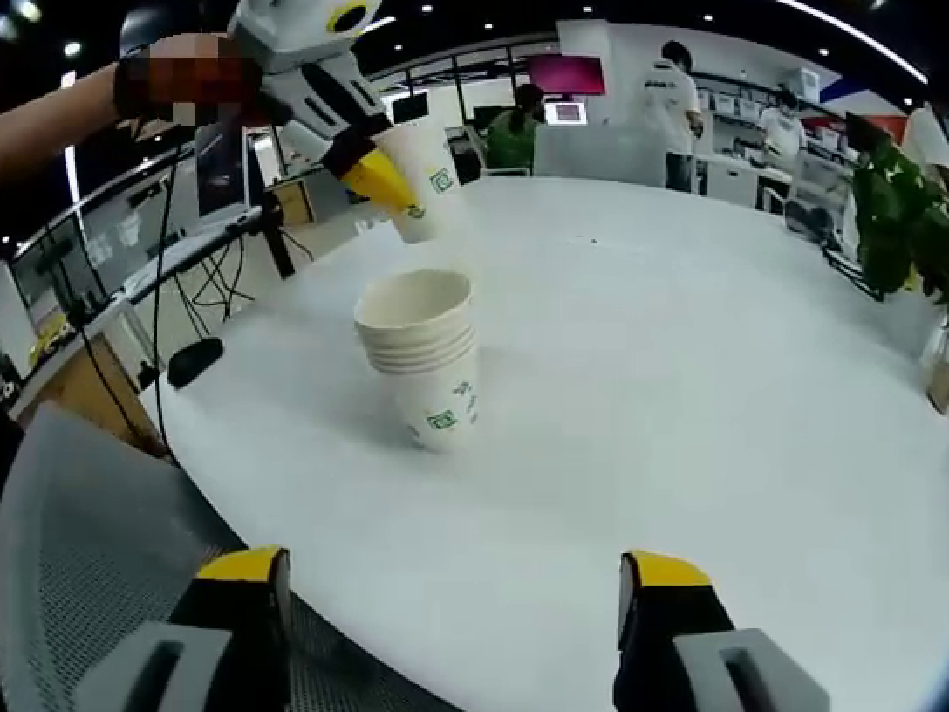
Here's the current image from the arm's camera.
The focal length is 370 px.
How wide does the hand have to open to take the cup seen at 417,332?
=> 64 millimeters
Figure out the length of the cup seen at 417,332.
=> 126 millimeters
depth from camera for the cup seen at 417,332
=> 194 millimeters
